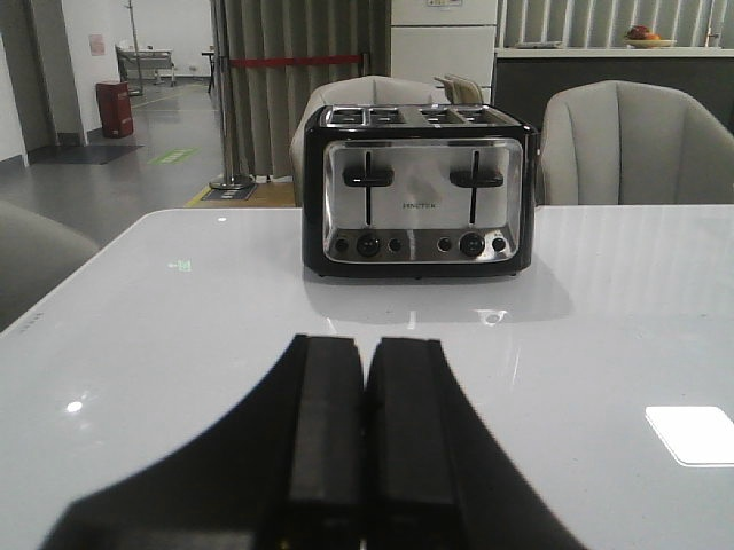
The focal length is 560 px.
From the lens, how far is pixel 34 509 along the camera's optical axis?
0.337m

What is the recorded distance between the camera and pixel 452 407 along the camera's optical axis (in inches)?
3.59

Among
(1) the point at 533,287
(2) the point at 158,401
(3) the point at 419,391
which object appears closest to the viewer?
(3) the point at 419,391

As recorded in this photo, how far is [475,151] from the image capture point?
59.5 centimetres

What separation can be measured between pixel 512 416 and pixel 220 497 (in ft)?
1.261

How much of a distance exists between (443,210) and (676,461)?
1.078 ft

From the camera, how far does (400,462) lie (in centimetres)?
7.7

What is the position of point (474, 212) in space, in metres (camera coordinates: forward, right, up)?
(0.618, 0.117, 0.041)

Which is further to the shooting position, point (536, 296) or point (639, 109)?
point (639, 109)

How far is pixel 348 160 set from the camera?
59.6 centimetres

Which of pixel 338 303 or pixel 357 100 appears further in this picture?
pixel 357 100

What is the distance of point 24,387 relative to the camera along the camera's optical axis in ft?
1.493

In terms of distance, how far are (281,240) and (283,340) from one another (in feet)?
0.938

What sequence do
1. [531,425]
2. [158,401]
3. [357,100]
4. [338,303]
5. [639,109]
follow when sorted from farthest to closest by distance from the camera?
[357,100]
[639,109]
[338,303]
[158,401]
[531,425]

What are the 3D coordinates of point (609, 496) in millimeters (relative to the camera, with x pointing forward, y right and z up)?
(343, 146, -150)

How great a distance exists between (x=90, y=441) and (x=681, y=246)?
71.7 centimetres

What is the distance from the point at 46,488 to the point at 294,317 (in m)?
0.261

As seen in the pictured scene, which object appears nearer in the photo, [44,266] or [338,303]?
[338,303]

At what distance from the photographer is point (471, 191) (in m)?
0.609

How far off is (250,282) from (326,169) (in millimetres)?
163

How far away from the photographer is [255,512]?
0.061 m

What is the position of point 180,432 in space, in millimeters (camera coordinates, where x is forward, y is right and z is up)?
(403, -133, -130)

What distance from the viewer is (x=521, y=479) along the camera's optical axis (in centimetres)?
7.5
